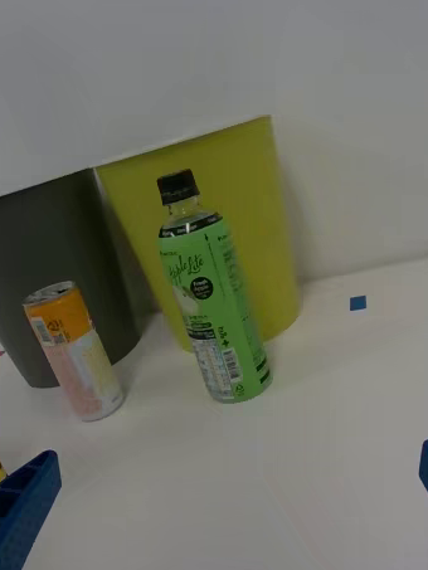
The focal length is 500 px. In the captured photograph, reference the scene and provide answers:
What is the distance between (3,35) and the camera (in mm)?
631

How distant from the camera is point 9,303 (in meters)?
0.556

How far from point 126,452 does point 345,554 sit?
22.1 centimetres

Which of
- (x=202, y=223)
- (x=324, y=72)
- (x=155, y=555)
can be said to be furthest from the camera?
(x=324, y=72)

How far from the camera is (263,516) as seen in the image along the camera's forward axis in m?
0.311

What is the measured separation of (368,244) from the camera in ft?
2.150

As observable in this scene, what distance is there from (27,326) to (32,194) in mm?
150

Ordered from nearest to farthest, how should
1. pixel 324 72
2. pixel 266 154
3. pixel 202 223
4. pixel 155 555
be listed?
pixel 155 555 → pixel 202 223 → pixel 266 154 → pixel 324 72

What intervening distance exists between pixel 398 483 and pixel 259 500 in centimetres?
9.2

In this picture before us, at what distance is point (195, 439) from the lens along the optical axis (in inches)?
16.30

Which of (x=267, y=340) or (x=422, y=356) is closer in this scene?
(x=422, y=356)

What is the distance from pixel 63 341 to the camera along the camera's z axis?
1.521 ft

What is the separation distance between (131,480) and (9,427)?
0.216 metres

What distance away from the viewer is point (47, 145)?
67.6 centimetres

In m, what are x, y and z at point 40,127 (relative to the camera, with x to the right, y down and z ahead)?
(-0.224, -0.204, 0.667)

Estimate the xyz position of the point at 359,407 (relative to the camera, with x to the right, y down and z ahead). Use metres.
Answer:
(0.118, 0.099, 0.389)

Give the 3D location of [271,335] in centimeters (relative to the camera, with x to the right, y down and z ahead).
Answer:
(6.5, 5.8, 55.6)

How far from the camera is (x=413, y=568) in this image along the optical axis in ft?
0.805

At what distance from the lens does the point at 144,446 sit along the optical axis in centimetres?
42.9

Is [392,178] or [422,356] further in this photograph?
[392,178]

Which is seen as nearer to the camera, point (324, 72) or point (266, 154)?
point (266, 154)

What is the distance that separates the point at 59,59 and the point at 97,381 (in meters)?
0.404

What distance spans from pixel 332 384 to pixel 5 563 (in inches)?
14.09
